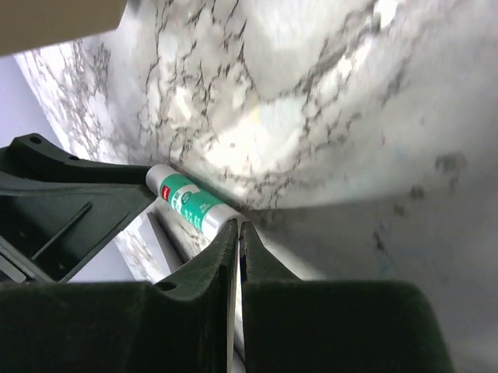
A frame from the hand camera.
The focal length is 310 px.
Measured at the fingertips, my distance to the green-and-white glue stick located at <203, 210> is 0.9 in.
